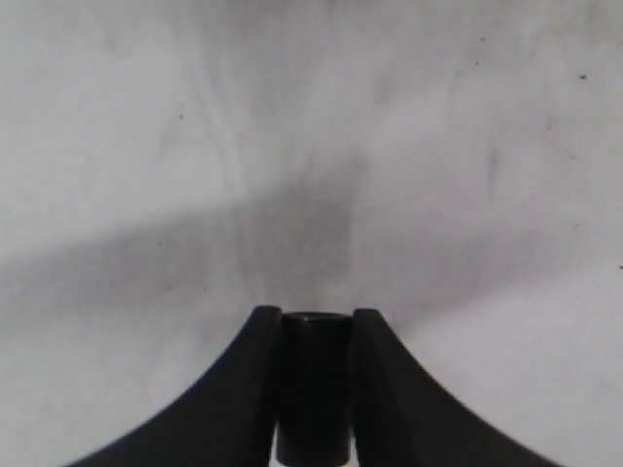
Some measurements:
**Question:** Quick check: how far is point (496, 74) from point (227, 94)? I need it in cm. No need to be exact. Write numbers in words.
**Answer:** Eight centimetres.

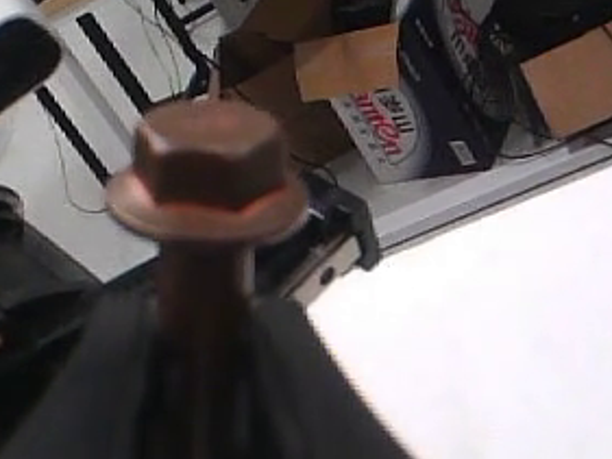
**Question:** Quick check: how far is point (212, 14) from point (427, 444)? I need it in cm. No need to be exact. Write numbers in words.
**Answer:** Two hundred ninety-six centimetres.

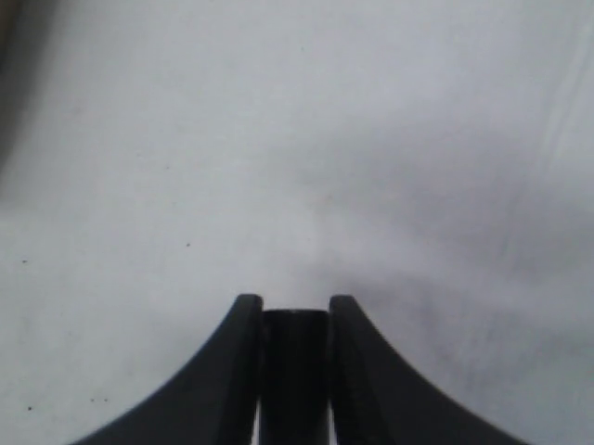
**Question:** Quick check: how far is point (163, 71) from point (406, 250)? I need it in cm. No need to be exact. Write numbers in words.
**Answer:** Twelve centimetres.

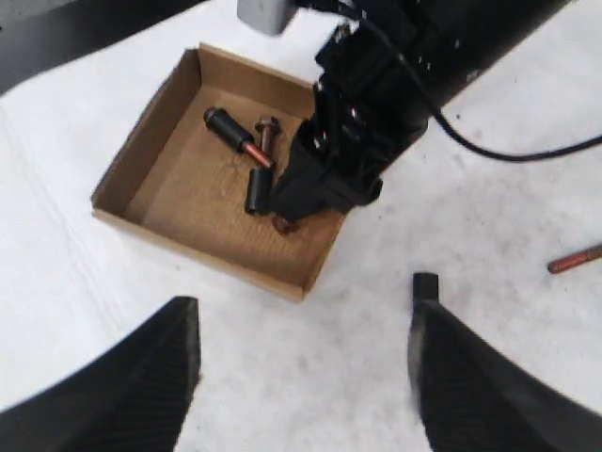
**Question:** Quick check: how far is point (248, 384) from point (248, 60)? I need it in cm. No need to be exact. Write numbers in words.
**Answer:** Twenty-three centimetres.

